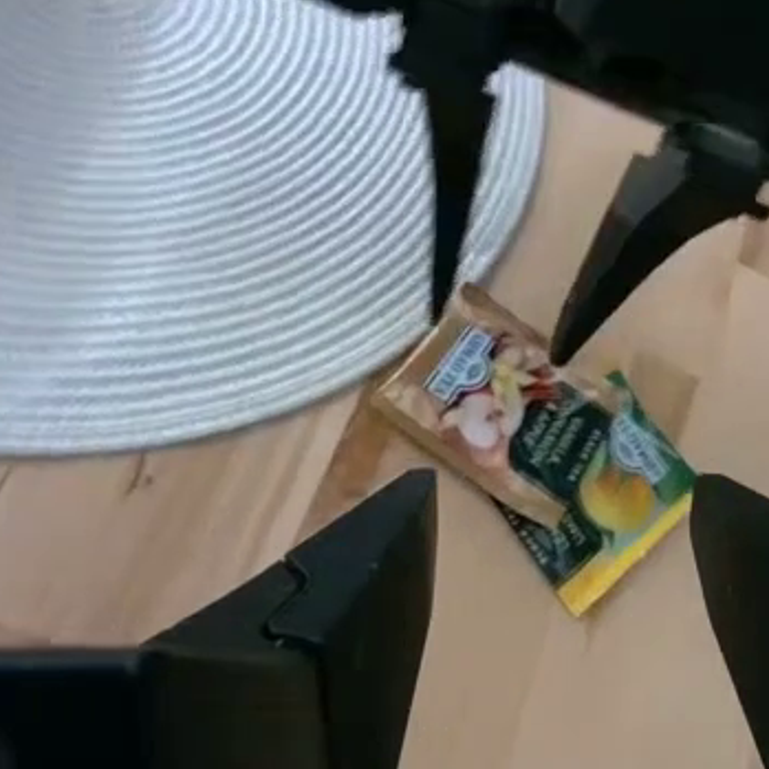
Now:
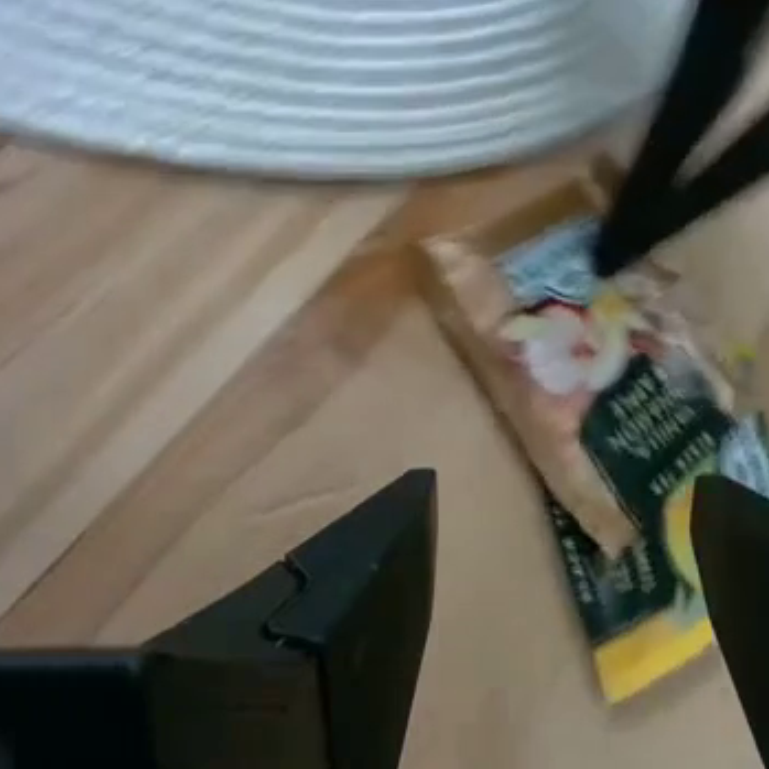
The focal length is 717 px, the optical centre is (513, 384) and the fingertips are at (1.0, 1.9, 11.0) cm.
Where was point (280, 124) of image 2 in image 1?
[279, 383]
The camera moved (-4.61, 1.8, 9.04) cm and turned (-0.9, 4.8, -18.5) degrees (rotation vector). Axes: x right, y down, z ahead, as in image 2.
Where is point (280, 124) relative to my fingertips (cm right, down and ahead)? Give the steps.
Same point in image 1: (279, 383)
Lens distortion: small
Without the rotation = (279, 383) rotated by (0.9, -4.8, 18.5) degrees = (226, 285)
Parallax in y = 285 - 124 = 161 px
Pixels from centre = 285 - 384 = -99 px
Depth = (focal length * move down - pixels from centre * move ahead) / parallax = (717 * 1.8 - (-99) * 9.04) / 161 = (1290.6 - (-894.96)) / 161 = 2185.56 / 161 = 13.6 cm
Right of the camera = (x - centre x) * depth / focal length = (280 - 513) * 13.6 / 717 = -4.4 cm
Down from the camera = (y - centre y) * depth / focal length = (124 - 384) * 13.6 / 717 = -4.9 cm
From the fingertips = (right, down, depth) - fingertips = (-4.4, -4.9, 13.6) - (1.0, 1.9, 11.0) = (-5.4, -6.8, 2.6) cm
Between the fingers? no
